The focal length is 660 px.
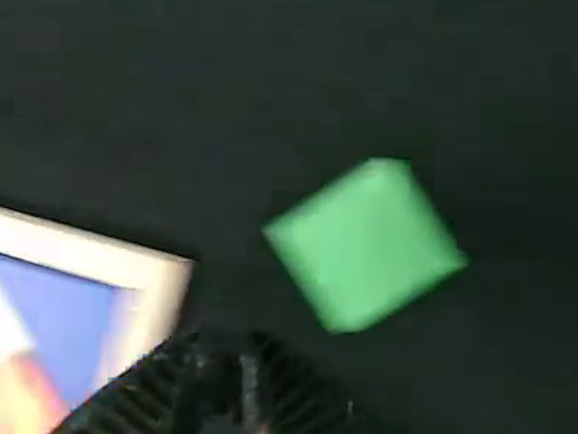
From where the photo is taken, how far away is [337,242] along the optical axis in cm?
18.1

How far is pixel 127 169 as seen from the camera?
18.6 cm

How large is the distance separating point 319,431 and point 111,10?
0.132 m

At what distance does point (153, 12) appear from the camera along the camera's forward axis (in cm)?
18.1

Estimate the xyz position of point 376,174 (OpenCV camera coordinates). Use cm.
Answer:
(2.3, -1.1, 17.9)

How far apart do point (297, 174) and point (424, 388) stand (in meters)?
0.074

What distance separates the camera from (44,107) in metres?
0.184

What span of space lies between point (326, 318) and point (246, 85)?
0.070 meters

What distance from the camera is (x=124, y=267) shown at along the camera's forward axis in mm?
182

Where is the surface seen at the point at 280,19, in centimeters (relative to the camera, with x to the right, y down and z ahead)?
(-0.2, -5.3, 18.3)

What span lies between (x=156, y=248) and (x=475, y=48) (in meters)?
0.104

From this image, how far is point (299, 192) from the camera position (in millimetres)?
188

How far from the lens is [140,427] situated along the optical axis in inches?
3.87

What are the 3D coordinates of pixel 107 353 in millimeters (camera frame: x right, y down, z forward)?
(-53, 39, 187)

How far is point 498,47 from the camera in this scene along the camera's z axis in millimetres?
185

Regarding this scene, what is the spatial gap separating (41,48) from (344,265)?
0.102 metres

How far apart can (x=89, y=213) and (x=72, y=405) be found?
5.6 cm

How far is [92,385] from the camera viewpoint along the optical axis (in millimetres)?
187
